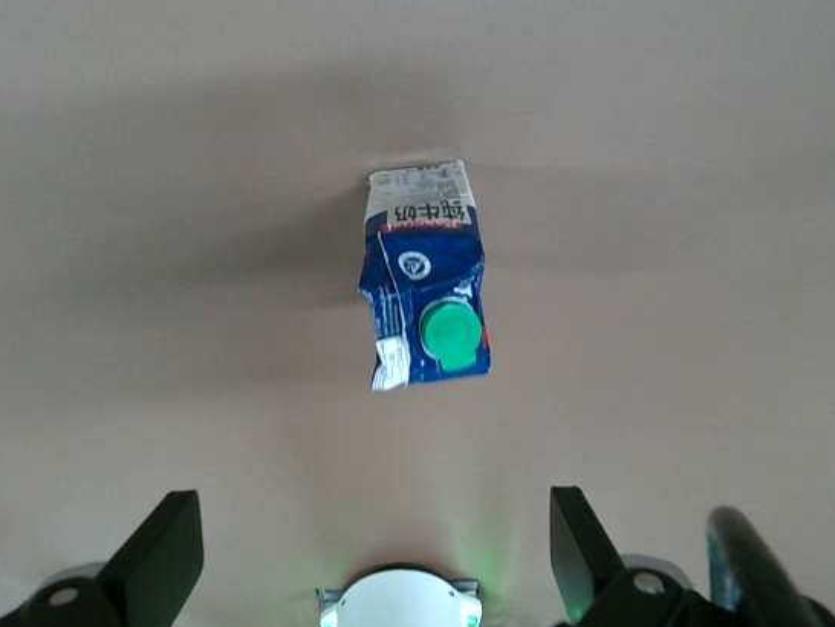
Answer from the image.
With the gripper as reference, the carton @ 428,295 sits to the right.
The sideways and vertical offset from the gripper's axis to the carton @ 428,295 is 0.019 m right and 0.036 m up.
